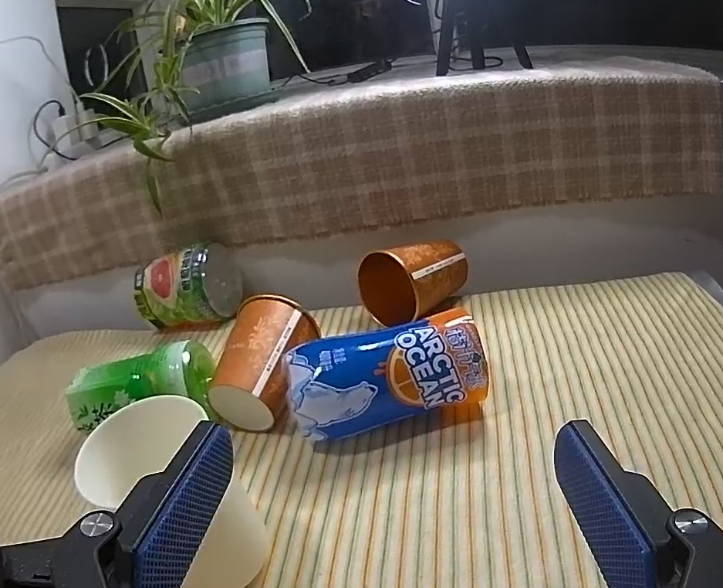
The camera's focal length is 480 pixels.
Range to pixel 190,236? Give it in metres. 0.48 metres.
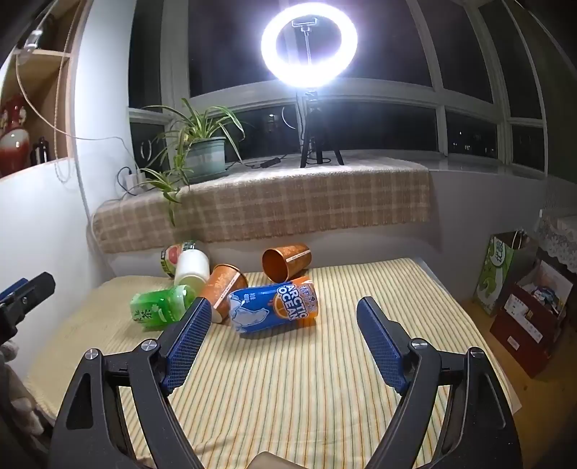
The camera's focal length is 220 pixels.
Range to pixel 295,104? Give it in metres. 1.00 metres.
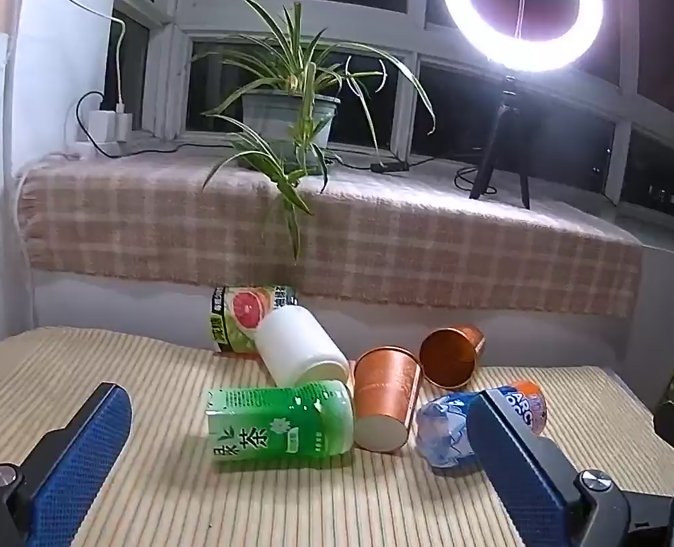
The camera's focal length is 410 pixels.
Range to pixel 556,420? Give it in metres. 0.41 metres.
